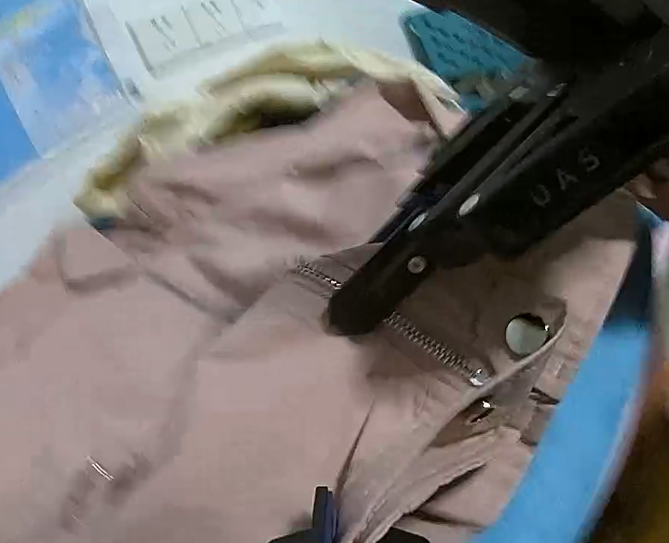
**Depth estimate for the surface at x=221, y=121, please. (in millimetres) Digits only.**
486

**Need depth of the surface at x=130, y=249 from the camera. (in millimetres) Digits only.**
430

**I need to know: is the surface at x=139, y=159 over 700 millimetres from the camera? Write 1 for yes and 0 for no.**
0

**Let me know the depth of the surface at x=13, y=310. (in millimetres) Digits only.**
401

